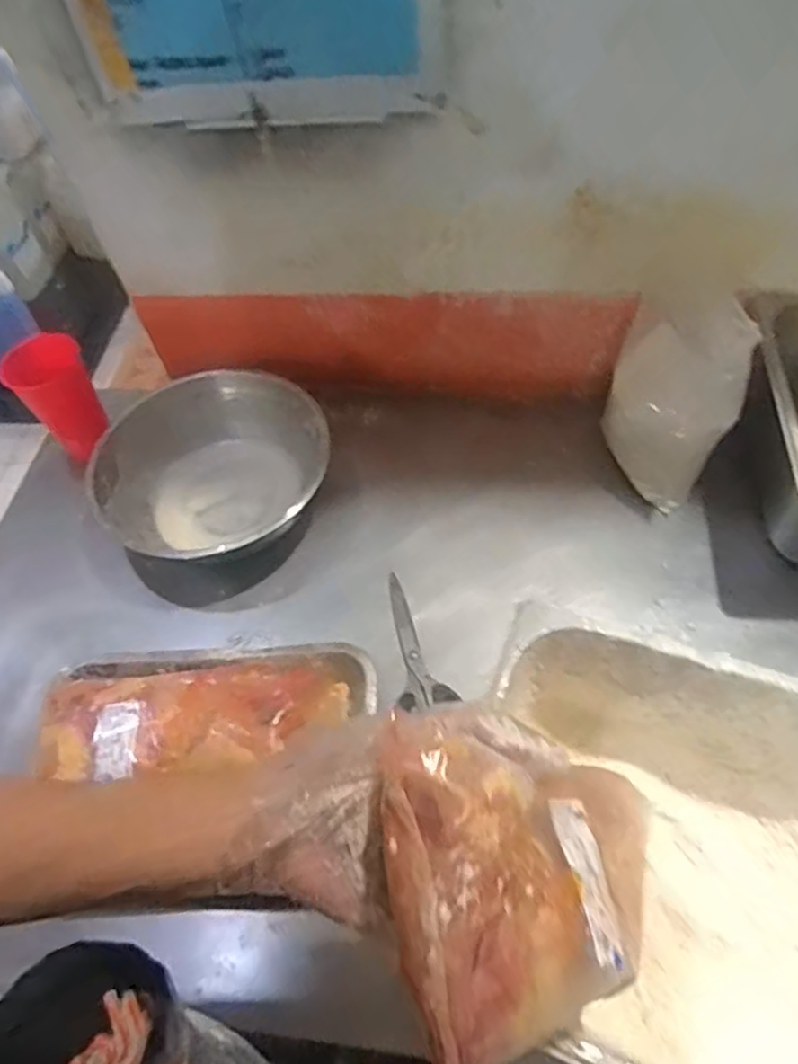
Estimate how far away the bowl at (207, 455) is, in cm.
76.7
